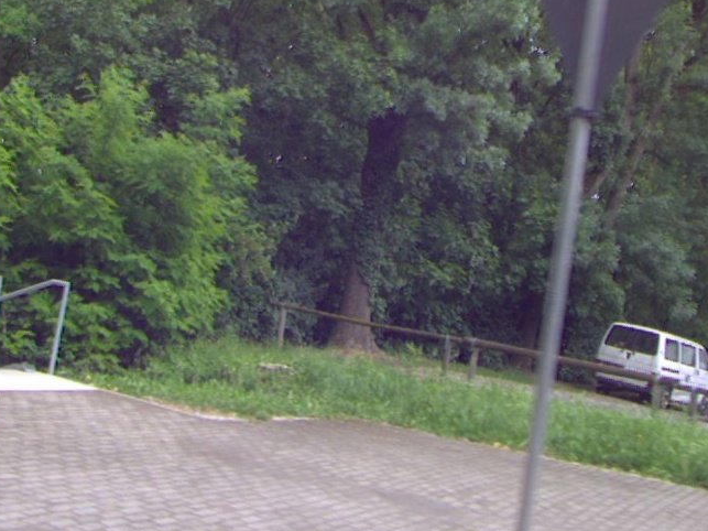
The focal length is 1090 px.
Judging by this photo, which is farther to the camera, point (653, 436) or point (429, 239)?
point (429, 239)

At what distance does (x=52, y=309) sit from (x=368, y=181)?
9165mm

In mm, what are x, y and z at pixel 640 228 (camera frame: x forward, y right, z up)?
(32004, 8107, 1033)

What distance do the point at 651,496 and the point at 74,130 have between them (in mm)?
9198

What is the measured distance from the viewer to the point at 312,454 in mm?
9233

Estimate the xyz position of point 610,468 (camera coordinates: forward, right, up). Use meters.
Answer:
(11.66, 2.65, -2.04)

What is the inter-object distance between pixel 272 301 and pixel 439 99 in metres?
4.85

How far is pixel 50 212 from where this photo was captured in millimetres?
14723

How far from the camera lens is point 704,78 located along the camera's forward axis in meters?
31.1

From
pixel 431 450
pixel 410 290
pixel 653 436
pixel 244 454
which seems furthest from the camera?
pixel 410 290

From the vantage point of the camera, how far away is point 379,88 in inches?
733

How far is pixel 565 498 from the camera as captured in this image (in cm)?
911

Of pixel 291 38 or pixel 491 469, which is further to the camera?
pixel 291 38

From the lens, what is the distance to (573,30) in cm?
432

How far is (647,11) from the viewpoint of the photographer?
13.7 ft

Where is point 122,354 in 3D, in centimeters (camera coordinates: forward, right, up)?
(1602, -348, -127)

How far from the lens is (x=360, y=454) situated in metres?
9.81

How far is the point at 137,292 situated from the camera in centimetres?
1572

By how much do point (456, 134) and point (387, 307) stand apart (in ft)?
15.6

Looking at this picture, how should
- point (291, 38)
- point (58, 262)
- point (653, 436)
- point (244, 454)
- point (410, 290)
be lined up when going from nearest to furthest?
point (244, 454) → point (653, 436) → point (58, 262) → point (291, 38) → point (410, 290)

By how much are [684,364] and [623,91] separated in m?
26.0

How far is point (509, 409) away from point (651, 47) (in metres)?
9.22

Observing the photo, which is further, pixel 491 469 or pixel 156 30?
pixel 156 30
